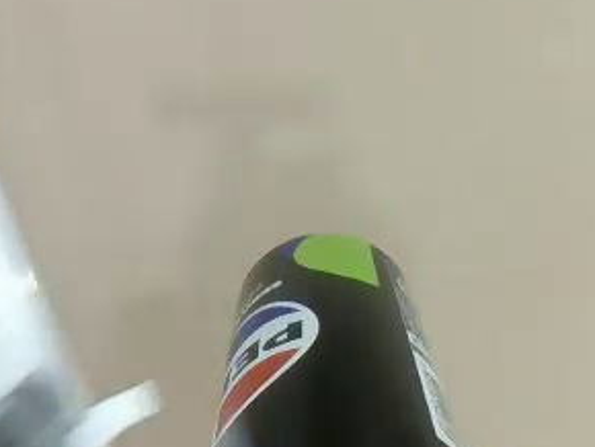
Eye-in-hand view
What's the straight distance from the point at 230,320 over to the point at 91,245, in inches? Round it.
3 in
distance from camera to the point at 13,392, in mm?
354 mm
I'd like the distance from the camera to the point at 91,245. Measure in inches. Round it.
15 in
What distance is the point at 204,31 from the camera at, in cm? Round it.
37 cm
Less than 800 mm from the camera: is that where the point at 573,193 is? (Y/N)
Y
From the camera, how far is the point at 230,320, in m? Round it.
0.38 m
